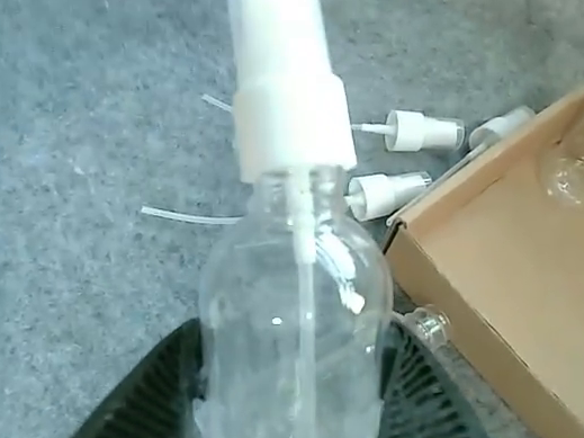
Question: In this picture, how far from the camera is point <535, 24>, in centimetres? Round it.
Answer: 37cm

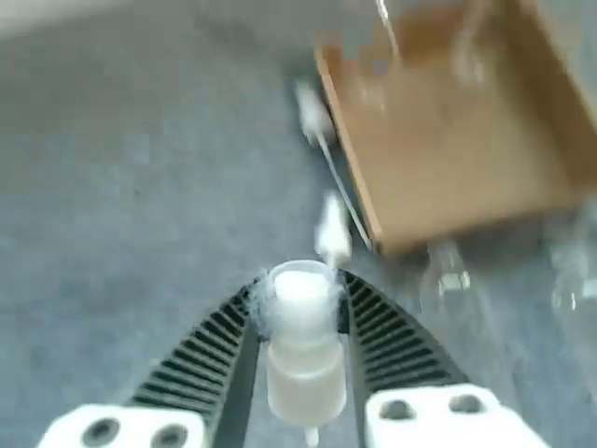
Question: In this picture, how far from the camera is the box @ <448, 159>, in centimetres? Round it.
Answer: 31cm

